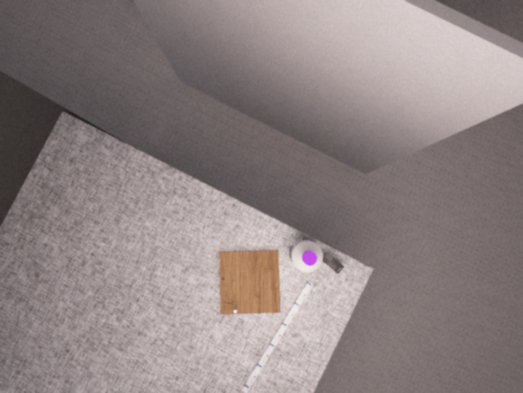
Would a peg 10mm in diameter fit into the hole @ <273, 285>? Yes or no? yes
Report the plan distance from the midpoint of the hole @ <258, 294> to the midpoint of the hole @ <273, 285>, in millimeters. 41mm
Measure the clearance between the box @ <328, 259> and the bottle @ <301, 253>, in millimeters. 10mm
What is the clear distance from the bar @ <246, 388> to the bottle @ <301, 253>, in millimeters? 34mm
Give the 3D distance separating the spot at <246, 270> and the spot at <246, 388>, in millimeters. 269mm
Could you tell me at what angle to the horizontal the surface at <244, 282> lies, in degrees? 0 deg
